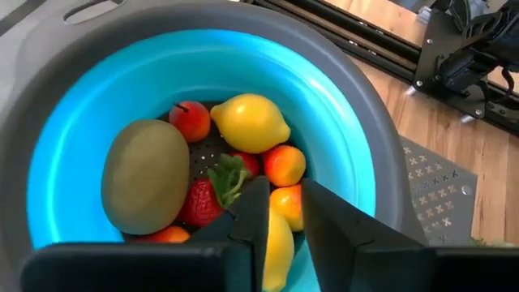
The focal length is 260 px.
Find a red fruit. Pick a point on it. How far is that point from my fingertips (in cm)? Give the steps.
Where the fingertips would meet: pixel (285, 194), depth ≈ 11.0 cm
Red fruit: pixel (190, 118), depth ≈ 18.6 cm
Ahead = object depth − fingertip depth = 18.6 − 11.0 = 7.6 cm
Right of the fingertips ≈ -6.0 cm
Down from the fingertips ≈ -4.1 cm
Total distance = √(ahead² + right² + down²) = √(7.6² + (-6.0)² + (-4.1)²) = 10.5 cm
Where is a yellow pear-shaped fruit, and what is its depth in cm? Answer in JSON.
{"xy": [280, 239], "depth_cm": 15.2}
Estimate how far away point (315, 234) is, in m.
0.085
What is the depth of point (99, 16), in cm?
14.6
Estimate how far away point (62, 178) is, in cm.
13.5
